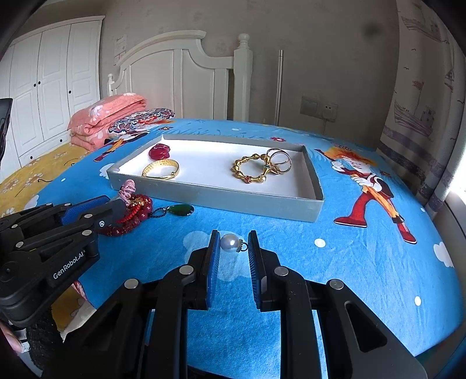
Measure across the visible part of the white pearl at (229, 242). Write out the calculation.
Physical span ≈ 1.3 cm
Edge pixels: (229, 233), (229, 252)
Span in pixels = 252 − 233 = 19 px
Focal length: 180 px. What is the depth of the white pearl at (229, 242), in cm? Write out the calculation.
Distance = focal length × physical span / span in pixels = 180 × 1.3 / 19 = 12.3 cm
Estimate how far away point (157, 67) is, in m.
0.935
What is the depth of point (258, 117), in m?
0.876
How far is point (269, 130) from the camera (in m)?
0.490
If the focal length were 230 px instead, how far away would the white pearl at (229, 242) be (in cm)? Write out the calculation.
Distance = focal length × physical span / span in pixels = 230 × 1.3 / 19 = 15.7 cm
